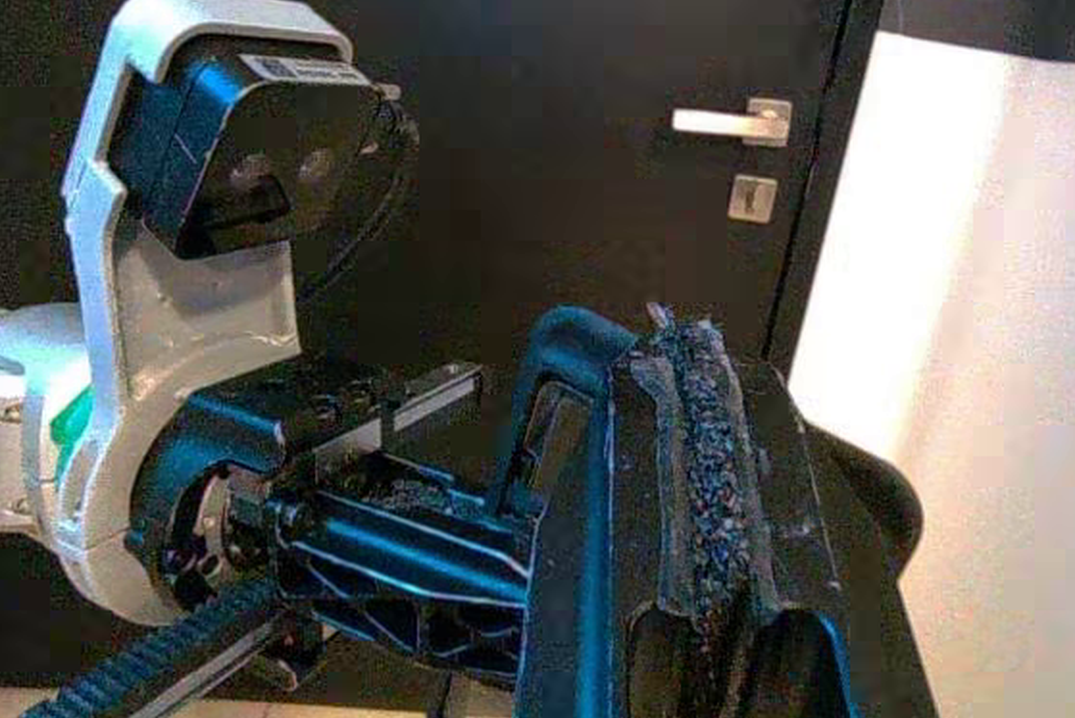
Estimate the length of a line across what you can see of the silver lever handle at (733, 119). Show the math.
True span ≈ 12.8 cm
Edges: (673, 114), (788, 124)
Span in pixels = √((788 - 673)² + (124 - 114)²) = 115 px
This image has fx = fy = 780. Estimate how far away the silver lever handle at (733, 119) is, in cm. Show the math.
Distance from the camera = focal length × true span / span in pixels = 780 × 12.8 / 115 = 86.8 cm
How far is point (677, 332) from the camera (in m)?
0.102
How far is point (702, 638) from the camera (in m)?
0.068
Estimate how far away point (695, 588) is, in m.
0.069
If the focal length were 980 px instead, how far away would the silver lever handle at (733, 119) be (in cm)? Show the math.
Distance from the camera = focal length × true span / span in pixels = 980 × 12.8 / 115 = 109.1 cm
